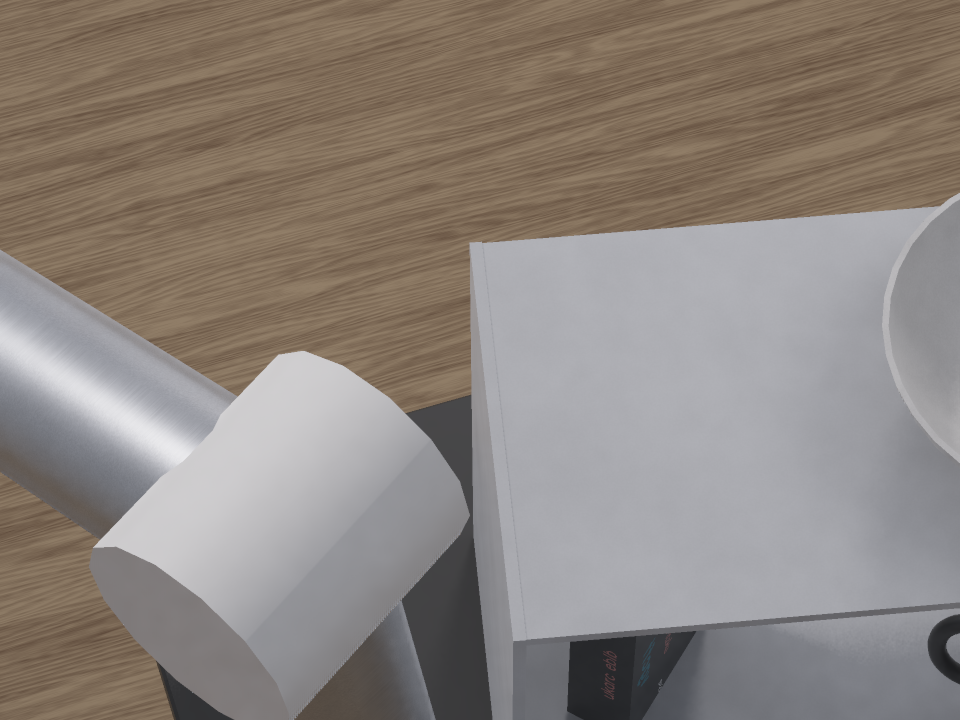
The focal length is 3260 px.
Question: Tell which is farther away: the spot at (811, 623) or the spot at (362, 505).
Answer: That would be the spot at (811, 623).

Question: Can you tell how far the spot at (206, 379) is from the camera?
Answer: It's 1.31 meters away.

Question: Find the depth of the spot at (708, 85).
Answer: That's 2.94 meters.

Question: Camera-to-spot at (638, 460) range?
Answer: Depth: 1.51 meters.

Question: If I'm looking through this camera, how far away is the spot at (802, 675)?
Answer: Somewhere near 1.77 meters.

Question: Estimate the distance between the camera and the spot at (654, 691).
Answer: The depth is 1.75 meters.

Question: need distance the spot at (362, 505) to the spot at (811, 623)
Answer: I get 0.60 meters.

